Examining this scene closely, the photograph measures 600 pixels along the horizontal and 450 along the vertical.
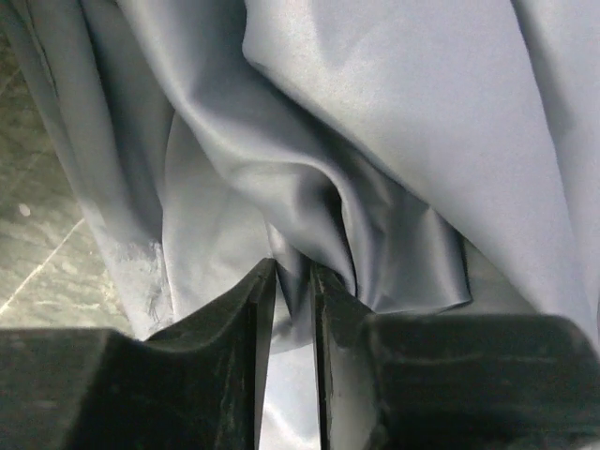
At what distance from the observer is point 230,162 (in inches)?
4.86

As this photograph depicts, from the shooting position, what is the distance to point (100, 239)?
0.182 metres

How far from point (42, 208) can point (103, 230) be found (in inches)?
1.96

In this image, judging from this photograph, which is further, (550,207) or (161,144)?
(161,144)

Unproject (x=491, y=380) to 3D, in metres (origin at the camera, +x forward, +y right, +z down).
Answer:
(0.034, 0.017, 0.015)

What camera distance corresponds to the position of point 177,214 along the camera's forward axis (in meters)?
0.167

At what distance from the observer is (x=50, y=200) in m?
0.196

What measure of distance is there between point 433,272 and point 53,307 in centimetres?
21.4

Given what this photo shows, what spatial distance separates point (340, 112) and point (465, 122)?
3.7 centimetres

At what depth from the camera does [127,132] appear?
16.5cm

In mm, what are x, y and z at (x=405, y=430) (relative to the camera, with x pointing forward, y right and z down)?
(33, 9, 19)

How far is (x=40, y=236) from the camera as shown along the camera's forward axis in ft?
0.670

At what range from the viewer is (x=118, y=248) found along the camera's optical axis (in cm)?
18.0

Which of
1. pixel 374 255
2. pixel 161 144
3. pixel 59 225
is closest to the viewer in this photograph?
pixel 374 255

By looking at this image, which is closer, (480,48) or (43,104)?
(480,48)

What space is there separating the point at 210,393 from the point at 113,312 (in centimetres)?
17.4

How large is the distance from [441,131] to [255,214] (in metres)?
0.081

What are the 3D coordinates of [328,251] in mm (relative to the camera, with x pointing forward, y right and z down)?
(135, 8, 11)

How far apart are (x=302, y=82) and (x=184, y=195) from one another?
8.1 cm

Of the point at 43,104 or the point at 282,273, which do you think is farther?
the point at 43,104

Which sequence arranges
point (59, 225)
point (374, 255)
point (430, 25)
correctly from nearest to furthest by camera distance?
point (430, 25), point (374, 255), point (59, 225)

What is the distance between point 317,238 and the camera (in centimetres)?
13.2

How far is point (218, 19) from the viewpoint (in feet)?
0.387
